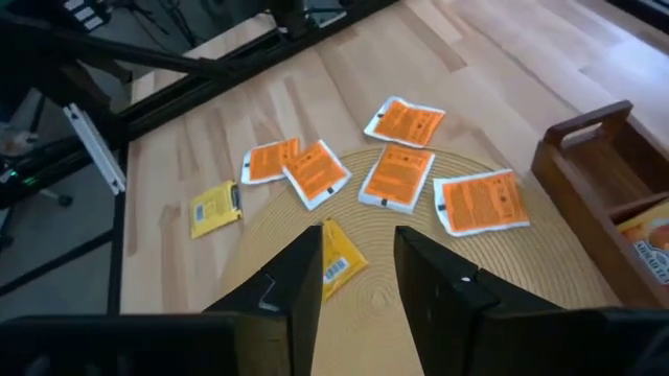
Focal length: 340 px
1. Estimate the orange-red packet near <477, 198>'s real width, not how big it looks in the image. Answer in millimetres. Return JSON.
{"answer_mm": 81}
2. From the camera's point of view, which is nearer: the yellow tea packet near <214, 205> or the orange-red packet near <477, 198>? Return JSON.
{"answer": "orange-red packet"}
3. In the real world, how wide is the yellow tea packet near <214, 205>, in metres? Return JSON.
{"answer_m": 0.074}
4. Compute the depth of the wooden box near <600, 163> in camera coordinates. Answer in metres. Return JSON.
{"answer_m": 0.322}
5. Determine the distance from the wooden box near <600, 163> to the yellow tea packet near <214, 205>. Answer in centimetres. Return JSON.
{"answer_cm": 44.3}
